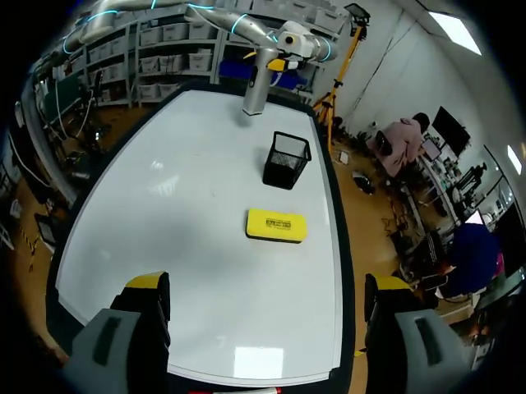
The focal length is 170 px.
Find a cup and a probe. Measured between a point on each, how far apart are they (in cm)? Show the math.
Cup: at (287, 158), depth ≈ 32.5 cm
Probe: at (255, 82), depth ≈ 33.8 cm
Offset in the image plane ≈ 20.9 cm
Depth offset = 33.8 - 32.5 = 1.3 cm
Straight-line distance = sqrt(offset in the image plane^2 + depth offset^2) = sqrt(20.9^2 + 1.3^2) = 20.9 cm
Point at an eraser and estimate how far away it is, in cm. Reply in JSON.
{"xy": [277, 225], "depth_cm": 30.2}
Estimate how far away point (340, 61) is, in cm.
159.4
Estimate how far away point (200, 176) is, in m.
0.36
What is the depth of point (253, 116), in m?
0.56
